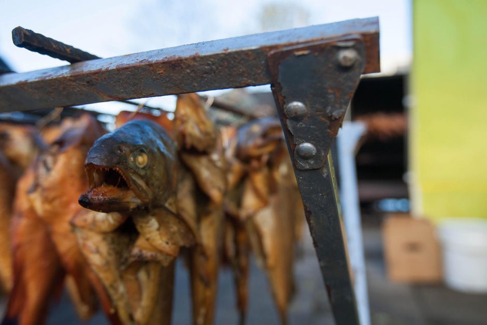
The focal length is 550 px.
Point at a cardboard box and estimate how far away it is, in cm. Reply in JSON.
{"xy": [411, 250], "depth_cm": 273.1}
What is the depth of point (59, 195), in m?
1.136
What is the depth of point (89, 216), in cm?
97.6
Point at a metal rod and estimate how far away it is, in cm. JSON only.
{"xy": [70, 57], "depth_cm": 78.2}
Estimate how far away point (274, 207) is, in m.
1.585
